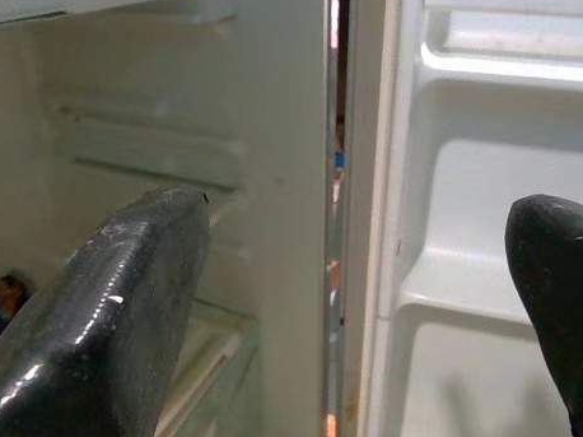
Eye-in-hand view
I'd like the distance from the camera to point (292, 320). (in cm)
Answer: Depth: 59 cm.
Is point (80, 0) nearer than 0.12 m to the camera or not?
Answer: no
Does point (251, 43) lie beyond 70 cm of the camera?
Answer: no
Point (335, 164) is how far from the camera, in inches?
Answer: Close to 18 in.
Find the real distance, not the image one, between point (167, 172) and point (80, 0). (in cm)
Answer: About 26 cm apart.
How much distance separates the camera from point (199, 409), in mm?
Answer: Point (199, 409) sits about 536 mm away.
